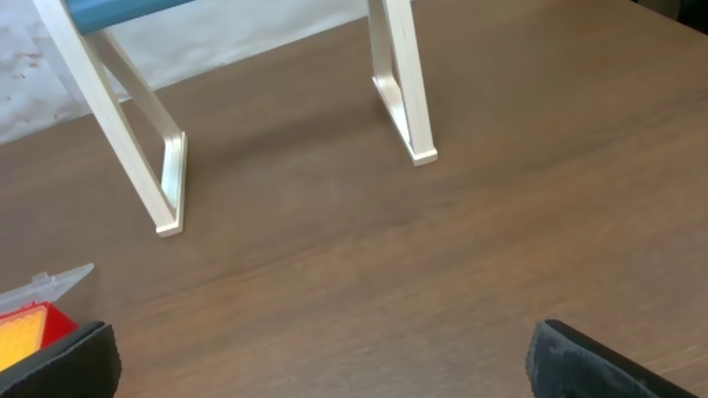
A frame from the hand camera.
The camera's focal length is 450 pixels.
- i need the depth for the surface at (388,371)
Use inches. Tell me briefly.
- Looking through the camera, the surface at (388,371) is about 13.6 inches away.
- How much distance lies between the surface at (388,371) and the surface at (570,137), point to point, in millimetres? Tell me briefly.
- The real-world distance between the surface at (388,371) and the surface at (570,137) is approximately 302 millimetres.
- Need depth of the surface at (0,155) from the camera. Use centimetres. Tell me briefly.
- The surface at (0,155) lies at roughly 64.3 centimetres from the camera.
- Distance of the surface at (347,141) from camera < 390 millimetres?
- no
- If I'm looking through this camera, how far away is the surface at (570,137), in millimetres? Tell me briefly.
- The surface at (570,137) sits 475 millimetres from the camera.
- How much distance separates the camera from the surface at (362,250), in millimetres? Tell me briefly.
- The camera is separated from the surface at (362,250) by 423 millimetres.
